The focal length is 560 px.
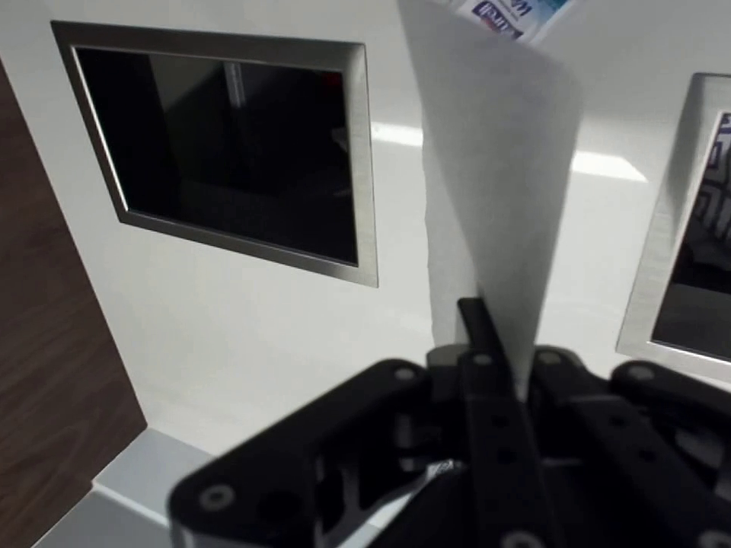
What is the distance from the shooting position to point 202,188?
1.622 feet

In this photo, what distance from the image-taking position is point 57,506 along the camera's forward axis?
2.300 feet

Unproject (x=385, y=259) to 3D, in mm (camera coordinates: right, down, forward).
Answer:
(16, -11, 428)

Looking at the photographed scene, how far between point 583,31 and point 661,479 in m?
0.265

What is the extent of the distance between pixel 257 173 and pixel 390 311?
0.155 m

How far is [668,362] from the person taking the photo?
14.07 inches

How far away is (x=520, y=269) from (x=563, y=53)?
199mm

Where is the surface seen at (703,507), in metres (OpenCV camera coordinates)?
(0.045, 0.031, 0.074)

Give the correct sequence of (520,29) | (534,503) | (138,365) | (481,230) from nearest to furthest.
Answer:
(534,503) → (481,230) → (520,29) → (138,365)

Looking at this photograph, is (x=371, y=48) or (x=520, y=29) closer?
(x=520, y=29)

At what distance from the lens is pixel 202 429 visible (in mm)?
738

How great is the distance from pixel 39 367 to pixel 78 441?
0.126m

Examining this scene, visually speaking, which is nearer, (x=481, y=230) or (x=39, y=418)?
(x=481, y=230)

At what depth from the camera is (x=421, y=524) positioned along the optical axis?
83 millimetres

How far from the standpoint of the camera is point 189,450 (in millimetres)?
772

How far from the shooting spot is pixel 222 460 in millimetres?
95

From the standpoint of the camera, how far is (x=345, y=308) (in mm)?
481

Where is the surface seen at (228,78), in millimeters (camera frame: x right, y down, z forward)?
(-101, -143, 413)

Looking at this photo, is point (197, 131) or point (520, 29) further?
point (197, 131)

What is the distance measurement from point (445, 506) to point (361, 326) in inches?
15.68

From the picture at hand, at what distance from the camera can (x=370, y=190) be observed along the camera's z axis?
1.300 ft

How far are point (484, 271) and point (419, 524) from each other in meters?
0.086

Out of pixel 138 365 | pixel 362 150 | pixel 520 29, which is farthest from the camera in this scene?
pixel 138 365
